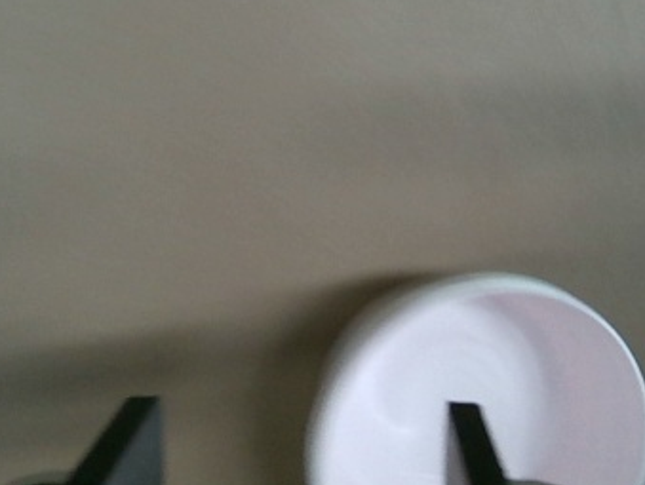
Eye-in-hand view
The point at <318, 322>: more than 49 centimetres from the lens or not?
no
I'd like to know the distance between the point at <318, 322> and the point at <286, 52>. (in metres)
0.099 metres
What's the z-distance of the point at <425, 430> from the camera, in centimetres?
26.6 centimetres
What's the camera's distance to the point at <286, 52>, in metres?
0.257 metres
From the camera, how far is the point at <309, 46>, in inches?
10.1 inches
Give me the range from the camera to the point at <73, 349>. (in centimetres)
26.5 centimetres
